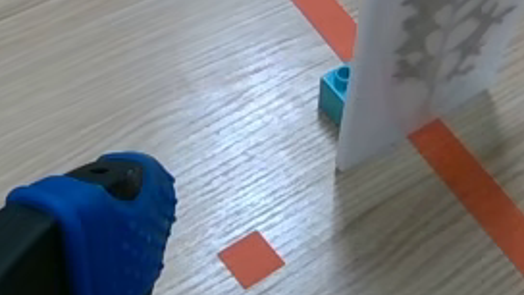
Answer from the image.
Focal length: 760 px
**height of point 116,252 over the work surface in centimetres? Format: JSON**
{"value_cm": 18.7}

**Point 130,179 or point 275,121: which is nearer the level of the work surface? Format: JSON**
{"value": "point 275,121"}

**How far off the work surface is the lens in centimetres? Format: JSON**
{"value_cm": 29.1}

